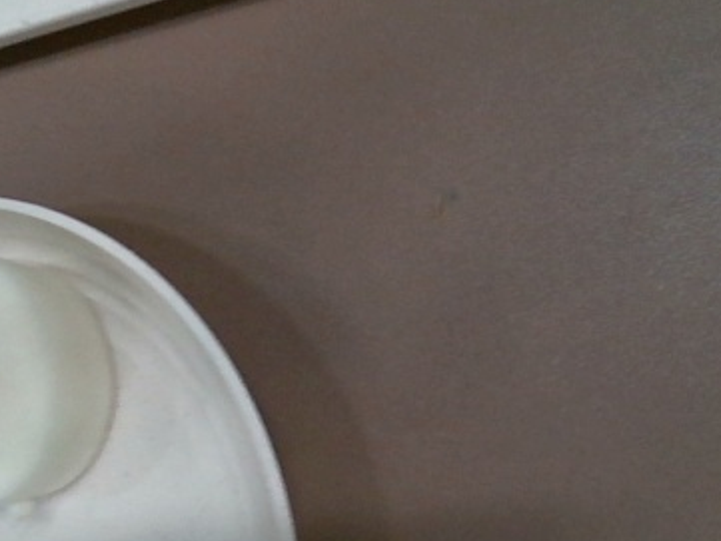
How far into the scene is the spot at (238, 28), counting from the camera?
20.6 centimeters
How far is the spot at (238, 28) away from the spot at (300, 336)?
8.3 centimeters
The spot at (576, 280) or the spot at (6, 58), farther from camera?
the spot at (6, 58)
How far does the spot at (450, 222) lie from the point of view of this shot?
18.8 centimeters
